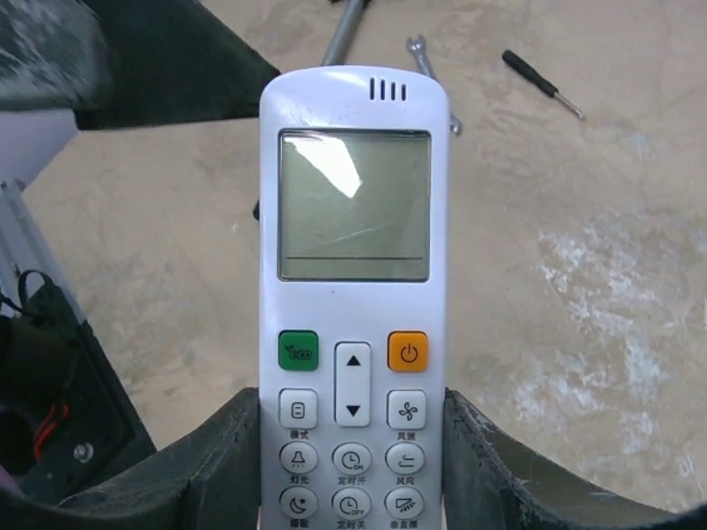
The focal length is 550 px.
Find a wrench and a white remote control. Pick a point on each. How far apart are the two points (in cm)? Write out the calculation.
Wrench: pixel (416, 43), depth ≈ 41.6 cm
White remote control: pixel (354, 119), depth ≈ 12.7 cm
Offset in the image plane ≈ 16.5 cm
Depth offset = 41.6 − 12.7 = 28.9 cm
Distance = √(offset in the image plane² + depth offset²) = √(16.5² + 28.9²) = 33.3 cm
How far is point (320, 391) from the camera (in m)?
0.128
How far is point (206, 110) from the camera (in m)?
0.175
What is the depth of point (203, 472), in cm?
8.5
